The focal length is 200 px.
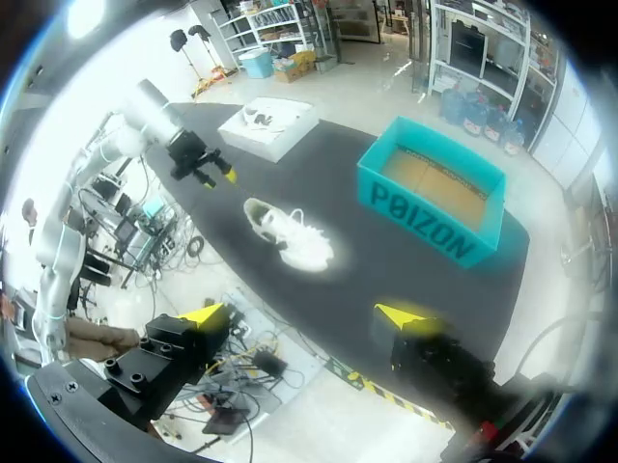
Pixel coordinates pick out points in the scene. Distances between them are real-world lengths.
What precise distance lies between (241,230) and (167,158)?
0.92 m

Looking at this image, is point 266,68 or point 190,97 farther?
point 190,97

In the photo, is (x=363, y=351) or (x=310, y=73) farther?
(x=310, y=73)

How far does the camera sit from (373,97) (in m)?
2.03

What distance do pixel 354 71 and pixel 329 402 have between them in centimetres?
402.1

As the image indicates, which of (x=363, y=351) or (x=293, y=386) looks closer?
(x=363, y=351)

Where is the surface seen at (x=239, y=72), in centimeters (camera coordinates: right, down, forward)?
(-153.1, -393.7, 365.3)

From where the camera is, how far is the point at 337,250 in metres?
0.56

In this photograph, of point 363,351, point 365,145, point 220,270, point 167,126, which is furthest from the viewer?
point 220,270

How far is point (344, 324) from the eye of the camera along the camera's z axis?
18.56 inches

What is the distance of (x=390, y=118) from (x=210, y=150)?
2.12 metres

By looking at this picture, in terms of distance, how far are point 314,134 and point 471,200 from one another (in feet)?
2.15

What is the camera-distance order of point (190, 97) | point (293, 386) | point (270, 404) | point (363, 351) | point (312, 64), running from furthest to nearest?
point (190, 97) > point (312, 64) > point (293, 386) > point (270, 404) > point (363, 351)

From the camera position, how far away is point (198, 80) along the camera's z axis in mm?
3307

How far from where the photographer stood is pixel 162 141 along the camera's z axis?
35.0 cm

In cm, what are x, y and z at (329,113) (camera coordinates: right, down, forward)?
(31.4, -139.8, 205.5)

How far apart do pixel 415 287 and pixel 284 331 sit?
2.886 ft

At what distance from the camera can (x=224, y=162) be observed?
460 mm

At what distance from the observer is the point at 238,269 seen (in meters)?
0.60

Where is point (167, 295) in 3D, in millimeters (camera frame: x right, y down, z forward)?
(-1252, 574, 1528)

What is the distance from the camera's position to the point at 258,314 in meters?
1.18

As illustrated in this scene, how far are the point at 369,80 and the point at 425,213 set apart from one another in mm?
2941

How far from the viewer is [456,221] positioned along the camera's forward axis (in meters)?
0.35
